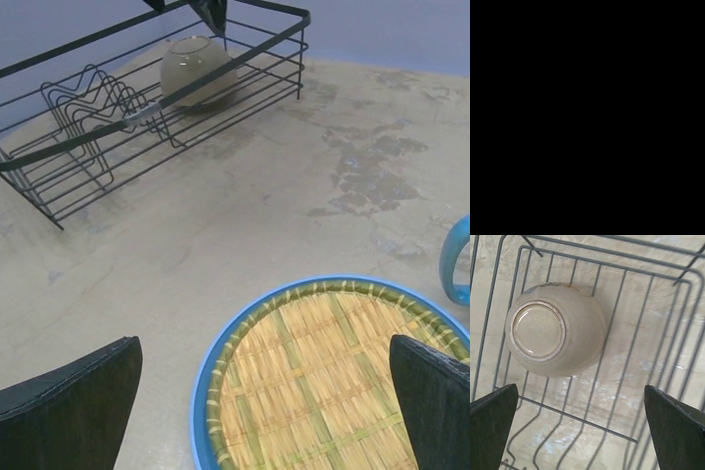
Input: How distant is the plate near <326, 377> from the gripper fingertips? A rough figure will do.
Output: 0.17 metres
